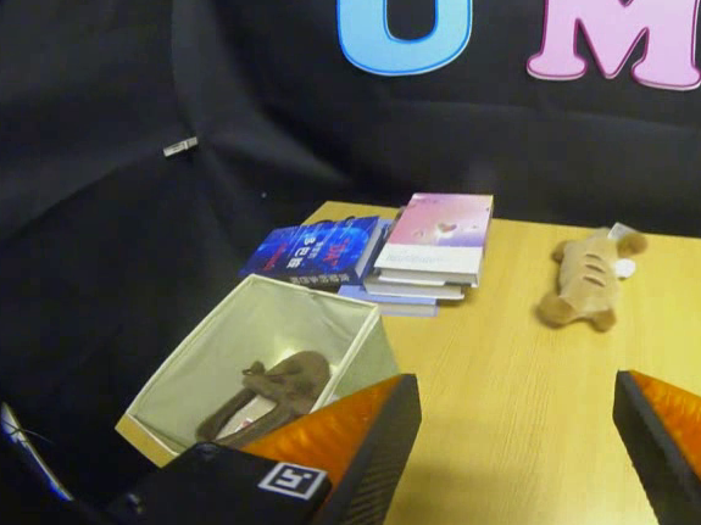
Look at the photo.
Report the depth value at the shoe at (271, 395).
45.1 cm
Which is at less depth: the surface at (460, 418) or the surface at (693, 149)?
the surface at (460, 418)
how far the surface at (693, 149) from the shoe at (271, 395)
87.9 cm
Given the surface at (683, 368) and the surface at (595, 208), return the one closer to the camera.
the surface at (683, 368)
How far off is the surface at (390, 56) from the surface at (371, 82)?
8.4 cm
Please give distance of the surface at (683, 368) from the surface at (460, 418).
31.4 cm
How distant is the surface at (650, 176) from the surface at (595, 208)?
15.3 cm
